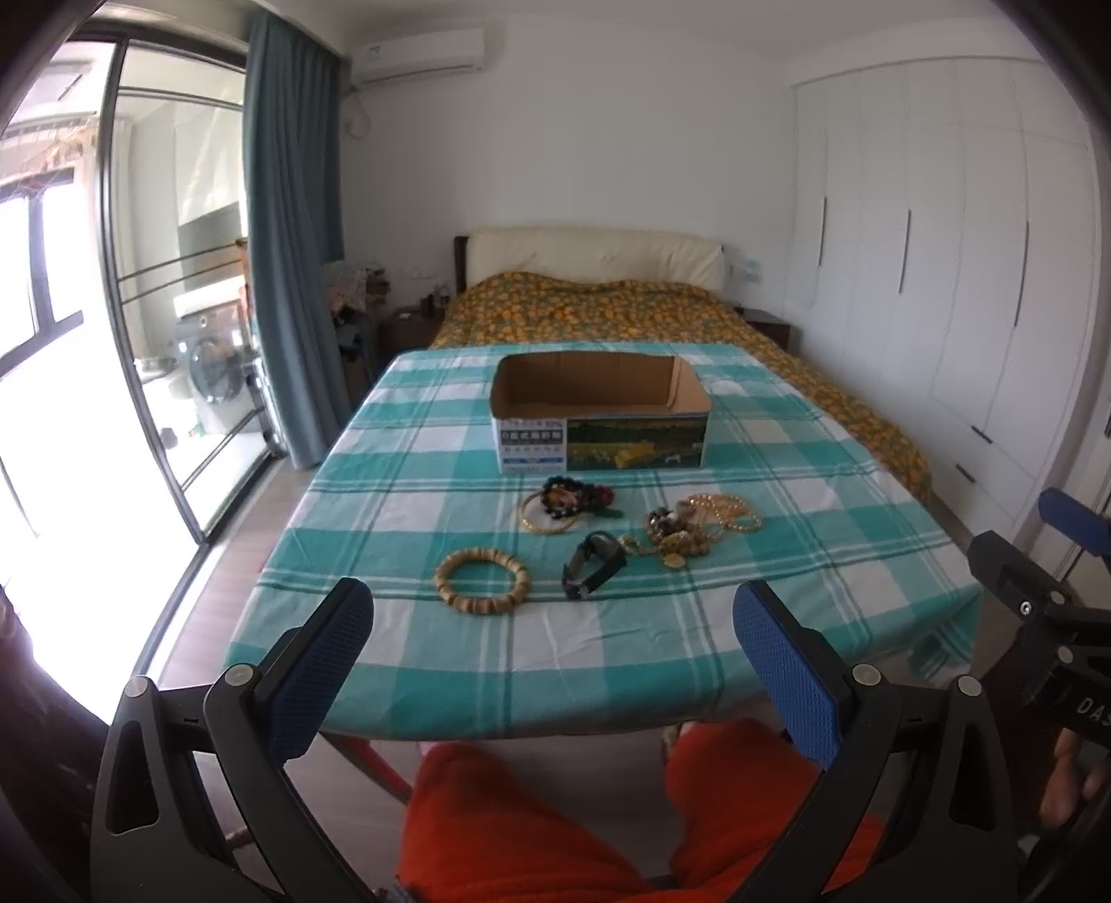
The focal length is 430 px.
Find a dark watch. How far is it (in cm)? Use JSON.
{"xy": [599, 547], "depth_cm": 40.3}
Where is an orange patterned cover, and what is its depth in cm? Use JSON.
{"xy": [511, 308], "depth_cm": 221.9}
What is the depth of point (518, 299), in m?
2.253
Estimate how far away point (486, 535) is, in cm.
45.9
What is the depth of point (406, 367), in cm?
90.9
